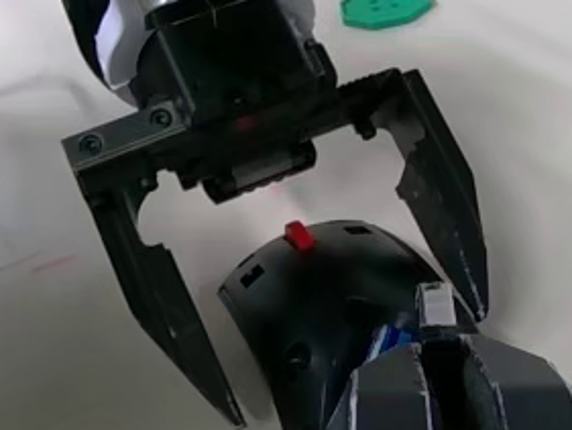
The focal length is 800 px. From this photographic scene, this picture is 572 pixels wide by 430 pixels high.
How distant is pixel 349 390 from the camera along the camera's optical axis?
0.254 feet

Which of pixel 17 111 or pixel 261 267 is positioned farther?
pixel 17 111

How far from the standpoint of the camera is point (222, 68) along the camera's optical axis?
21.9 centimetres

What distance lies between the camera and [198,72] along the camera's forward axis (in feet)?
0.714

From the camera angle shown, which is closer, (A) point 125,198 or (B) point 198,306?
(A) point 125,198

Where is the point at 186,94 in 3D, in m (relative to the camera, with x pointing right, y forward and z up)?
(-0.025, 0.217, 0.031)

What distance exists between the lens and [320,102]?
23.8cm

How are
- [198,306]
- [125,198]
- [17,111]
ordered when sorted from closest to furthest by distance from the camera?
[125,198] < [198,306] < [17,111]

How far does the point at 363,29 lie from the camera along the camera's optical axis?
41.4 centimetres

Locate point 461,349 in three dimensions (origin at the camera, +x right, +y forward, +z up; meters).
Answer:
(0.021, 0.092, -0.016)

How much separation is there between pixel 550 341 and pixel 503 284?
2.8cm

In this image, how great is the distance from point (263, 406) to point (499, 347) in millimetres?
152

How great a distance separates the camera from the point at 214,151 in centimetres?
23.8

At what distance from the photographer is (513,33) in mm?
378

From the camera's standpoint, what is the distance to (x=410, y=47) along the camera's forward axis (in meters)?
0.388

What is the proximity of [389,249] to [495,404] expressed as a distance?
0.160 meters

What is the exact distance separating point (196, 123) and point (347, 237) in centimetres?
5.5
